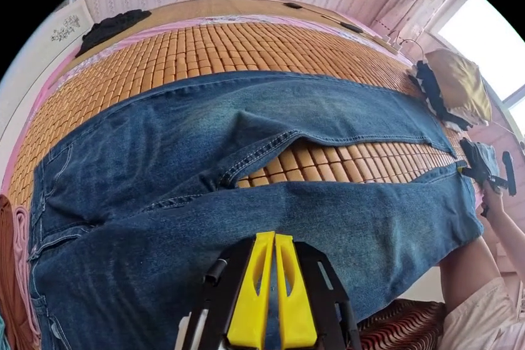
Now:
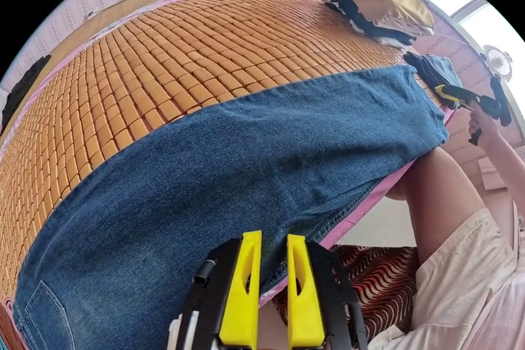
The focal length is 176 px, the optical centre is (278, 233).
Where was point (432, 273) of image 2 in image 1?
[458, 319]
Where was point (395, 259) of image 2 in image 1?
[424, 309]
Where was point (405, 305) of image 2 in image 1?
[431, 343]
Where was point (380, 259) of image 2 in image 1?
[411, 307]
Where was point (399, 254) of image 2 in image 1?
[428, 306]
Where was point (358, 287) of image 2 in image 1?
[390, 326]
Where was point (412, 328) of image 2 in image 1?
out of view
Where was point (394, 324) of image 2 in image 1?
out of view
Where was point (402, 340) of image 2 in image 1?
out of view
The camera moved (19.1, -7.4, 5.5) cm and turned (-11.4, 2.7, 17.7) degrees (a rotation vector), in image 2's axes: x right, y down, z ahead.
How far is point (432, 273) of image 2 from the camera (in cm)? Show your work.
Match in image 1: (458, 319)
Lens distortion: too large to triangulate
Depth by eye ≈ 29.5 cm
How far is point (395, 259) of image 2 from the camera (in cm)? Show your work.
Match in image 1: (424, 309)
Lens distortion: too large to triangulate
Depth by eye ≈ 46.7 cm
